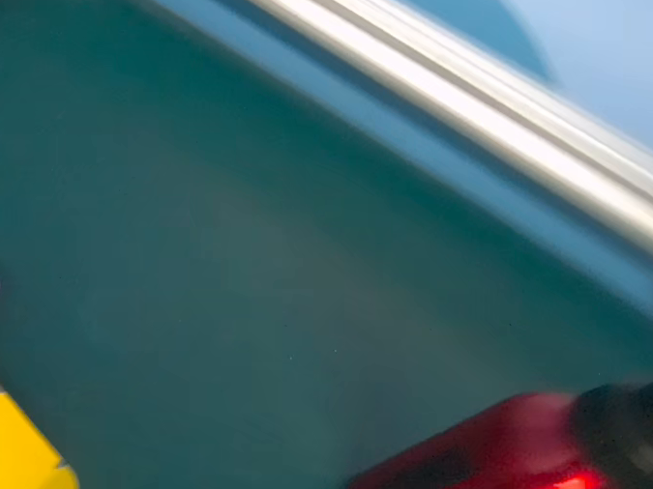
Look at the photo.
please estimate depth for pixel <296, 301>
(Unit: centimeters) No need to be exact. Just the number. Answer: 38
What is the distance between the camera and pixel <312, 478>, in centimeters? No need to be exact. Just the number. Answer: 33
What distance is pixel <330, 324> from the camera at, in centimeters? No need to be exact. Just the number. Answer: 39
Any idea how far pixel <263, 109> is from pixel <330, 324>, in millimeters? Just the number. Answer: 146
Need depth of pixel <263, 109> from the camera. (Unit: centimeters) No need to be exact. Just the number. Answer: 45
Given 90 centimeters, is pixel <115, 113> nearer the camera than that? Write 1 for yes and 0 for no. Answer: 1
